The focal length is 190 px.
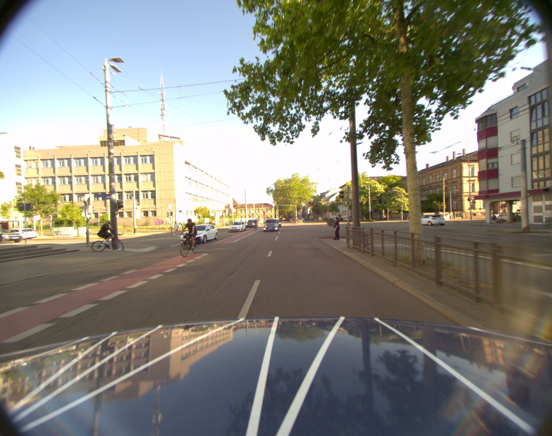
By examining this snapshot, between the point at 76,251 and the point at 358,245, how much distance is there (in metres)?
16.1

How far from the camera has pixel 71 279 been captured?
6516mm

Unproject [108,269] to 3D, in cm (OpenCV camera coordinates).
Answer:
(-680, 199, 783)

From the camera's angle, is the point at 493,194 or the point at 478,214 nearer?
the point at 493,194

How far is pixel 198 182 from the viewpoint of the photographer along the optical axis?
2540 inches

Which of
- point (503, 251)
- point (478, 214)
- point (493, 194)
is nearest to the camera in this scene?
point (503, 251)

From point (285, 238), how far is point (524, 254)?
13839 mm

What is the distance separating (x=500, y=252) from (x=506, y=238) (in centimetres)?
694

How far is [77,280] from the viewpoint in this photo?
640 cm

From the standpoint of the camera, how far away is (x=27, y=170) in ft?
169

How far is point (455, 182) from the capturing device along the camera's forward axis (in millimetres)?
52359

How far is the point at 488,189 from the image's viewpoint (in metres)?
25.9

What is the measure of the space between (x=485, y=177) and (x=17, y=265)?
4382 centimetres

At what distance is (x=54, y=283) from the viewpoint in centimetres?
609

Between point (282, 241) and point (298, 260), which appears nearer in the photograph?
point (298, 260)

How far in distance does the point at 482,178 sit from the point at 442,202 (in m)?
36.4

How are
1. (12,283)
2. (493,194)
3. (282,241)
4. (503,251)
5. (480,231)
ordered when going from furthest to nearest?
(493,194), (480,231), (282,241), (503,251), (12,283)

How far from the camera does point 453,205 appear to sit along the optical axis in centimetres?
5325

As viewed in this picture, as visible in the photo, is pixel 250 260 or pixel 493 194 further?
pixel 493 194

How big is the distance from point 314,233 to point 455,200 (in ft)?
173

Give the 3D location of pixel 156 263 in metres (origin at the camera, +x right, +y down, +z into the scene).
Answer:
(-5.38, 1.91, 8.63)

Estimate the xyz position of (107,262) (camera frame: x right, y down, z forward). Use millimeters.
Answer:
(-8275, 2044, 9434)

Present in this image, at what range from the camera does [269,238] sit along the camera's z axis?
1628cm
